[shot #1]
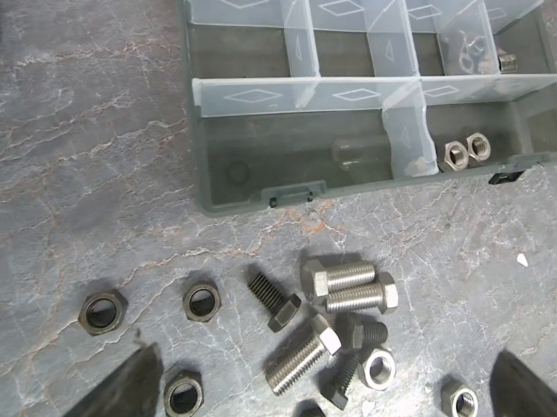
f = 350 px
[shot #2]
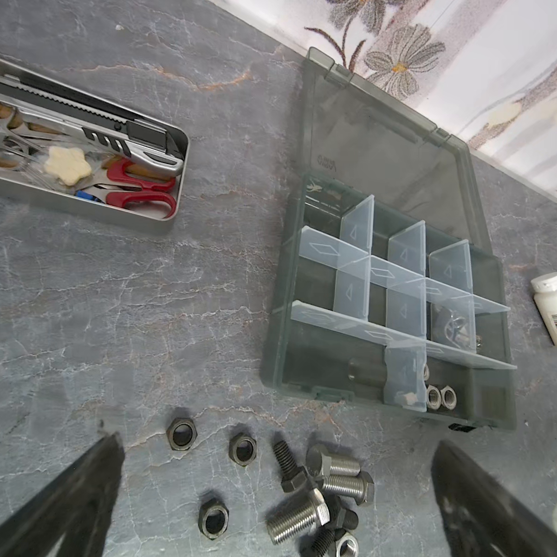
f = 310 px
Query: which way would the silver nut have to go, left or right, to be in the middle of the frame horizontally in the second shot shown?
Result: Right
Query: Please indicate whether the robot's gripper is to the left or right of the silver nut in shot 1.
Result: Left
